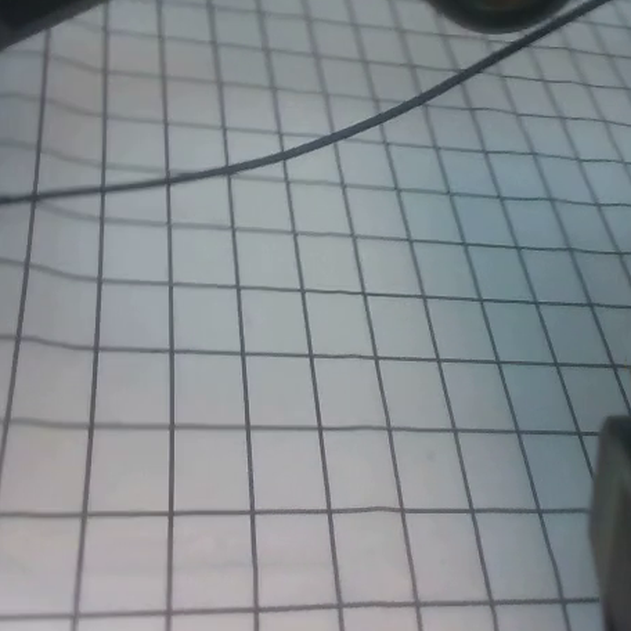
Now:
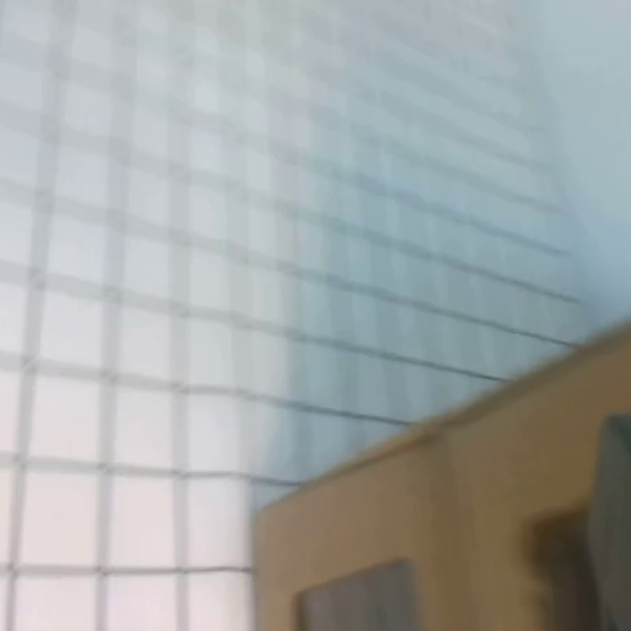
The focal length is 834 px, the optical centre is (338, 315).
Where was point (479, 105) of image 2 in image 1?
out of view
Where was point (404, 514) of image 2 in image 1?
out of view
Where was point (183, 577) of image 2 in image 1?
out of view
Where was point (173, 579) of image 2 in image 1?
out of view
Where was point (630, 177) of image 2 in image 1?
out of view
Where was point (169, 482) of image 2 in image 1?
out of view
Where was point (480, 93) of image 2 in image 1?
out of view
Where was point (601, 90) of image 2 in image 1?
out of view
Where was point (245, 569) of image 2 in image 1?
out of view
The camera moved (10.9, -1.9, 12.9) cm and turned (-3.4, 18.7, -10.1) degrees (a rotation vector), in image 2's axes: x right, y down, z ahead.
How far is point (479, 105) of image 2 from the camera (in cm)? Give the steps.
Same point in image 1: out of view, so can't triangulate
Depth by eye ≈ 82.4 cm
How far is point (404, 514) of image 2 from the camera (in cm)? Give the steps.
Same point in image 1: out of view, so can't triangulate
Depth by eye ≈ 35.4 cm
